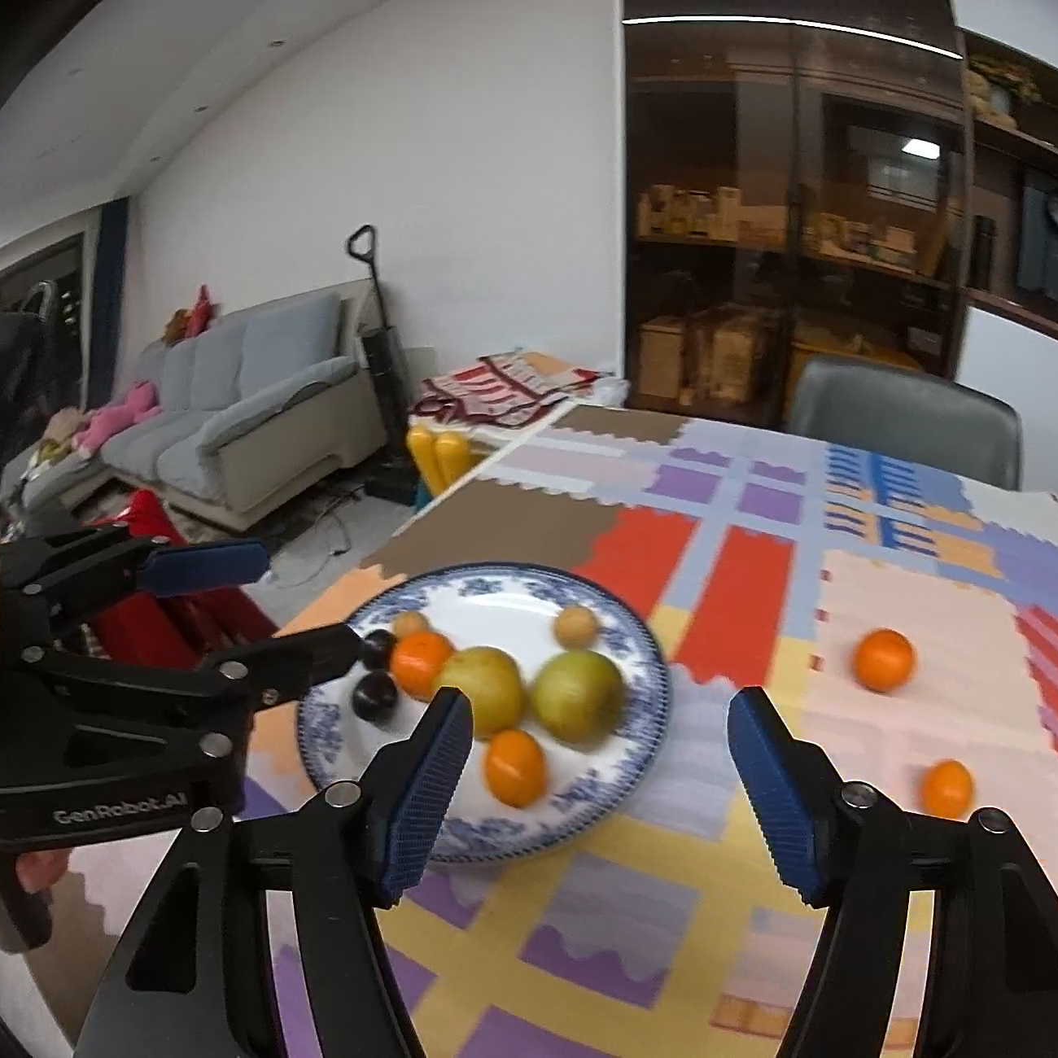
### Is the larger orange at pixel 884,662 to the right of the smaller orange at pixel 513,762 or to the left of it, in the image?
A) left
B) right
B

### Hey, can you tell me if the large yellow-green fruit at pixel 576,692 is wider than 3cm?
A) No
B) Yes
B

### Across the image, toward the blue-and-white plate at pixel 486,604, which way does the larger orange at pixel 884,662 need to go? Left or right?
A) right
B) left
B

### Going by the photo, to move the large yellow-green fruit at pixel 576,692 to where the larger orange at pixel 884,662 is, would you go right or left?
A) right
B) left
A

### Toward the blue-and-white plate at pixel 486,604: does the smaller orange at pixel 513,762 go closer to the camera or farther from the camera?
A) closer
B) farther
B

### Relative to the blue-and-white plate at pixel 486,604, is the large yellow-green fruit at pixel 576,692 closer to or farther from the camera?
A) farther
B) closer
B

